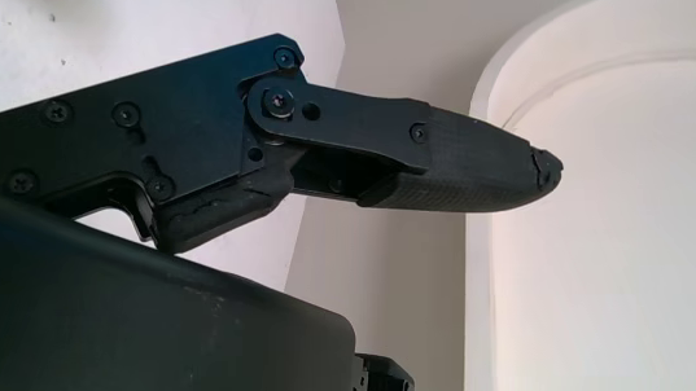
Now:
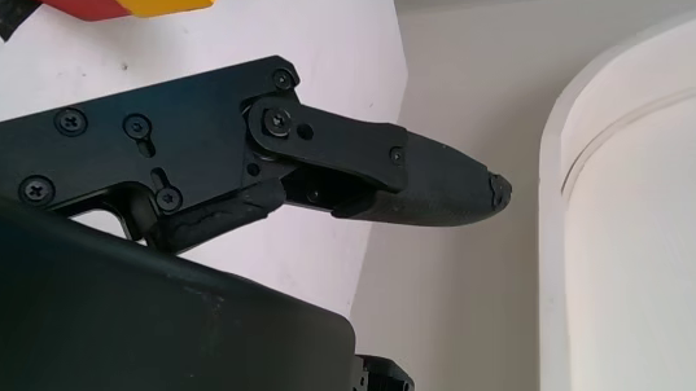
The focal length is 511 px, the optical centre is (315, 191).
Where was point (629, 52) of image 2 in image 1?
[549, 24]
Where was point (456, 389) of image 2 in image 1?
[391, 341]
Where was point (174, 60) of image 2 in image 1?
[103, 14]
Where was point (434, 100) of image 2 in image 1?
[371, 69]
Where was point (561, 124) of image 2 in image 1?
[487, 92]
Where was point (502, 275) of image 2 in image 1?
[433, 234]
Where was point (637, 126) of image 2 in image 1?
[556, 94]
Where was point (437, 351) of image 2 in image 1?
[373, 307]
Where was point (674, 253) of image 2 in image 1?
[585, 210]
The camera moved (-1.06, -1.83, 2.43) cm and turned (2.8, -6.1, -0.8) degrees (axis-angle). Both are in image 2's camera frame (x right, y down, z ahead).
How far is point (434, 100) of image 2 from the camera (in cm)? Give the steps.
Match in image 1: (371, 69)
Lens distortion: small
Corrected for the turn = (371, 69) rotated by (-2.8, 6.1, 0.8) degrees = (428, 94)
Shift in x = 428 - 434 = -6 px, too small to triangulate
Depth ~ 122.4 cm
